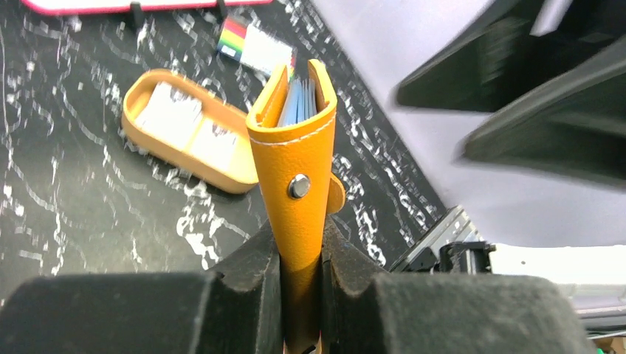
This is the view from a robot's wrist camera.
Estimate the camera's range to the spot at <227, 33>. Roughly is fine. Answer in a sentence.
It's 0.54 metres away.

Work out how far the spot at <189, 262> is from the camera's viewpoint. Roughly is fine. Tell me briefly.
Roughly 0.36 metres from the viewpoint.

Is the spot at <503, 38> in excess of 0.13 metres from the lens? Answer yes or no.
Yes

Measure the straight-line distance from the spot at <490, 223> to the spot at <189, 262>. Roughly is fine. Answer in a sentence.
That's roughly 0.64 metres.

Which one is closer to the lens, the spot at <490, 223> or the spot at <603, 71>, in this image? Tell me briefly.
The spot at <603, 71>, by the look of it.

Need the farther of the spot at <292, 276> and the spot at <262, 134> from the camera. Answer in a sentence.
I'd go with the spot at <292, 276>.

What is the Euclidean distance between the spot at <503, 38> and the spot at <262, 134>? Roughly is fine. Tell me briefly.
Best guess: 0.16 metres.

